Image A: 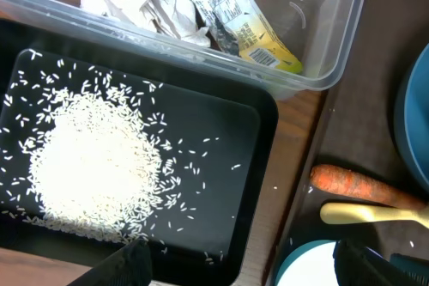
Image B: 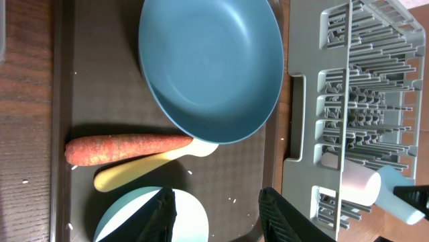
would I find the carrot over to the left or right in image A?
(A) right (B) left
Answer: A
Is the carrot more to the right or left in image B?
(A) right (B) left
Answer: B
